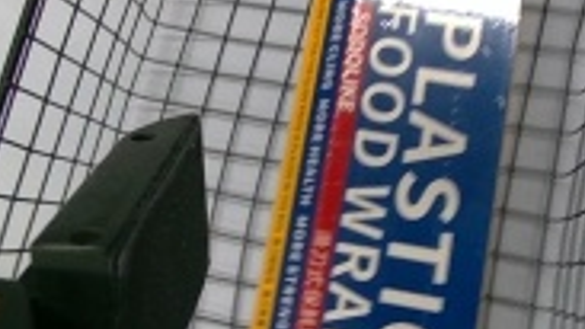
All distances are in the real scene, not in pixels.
The direct distance between point column 535, row 174 and point column 164, row 39 works out to 134 mm.
The direct distance between point column 270, row 52 and point column 481, row 71 works out to 94 mm.
The direct distance between point column 183, row 206 and point column 513, row 282 works out to 144 mm.
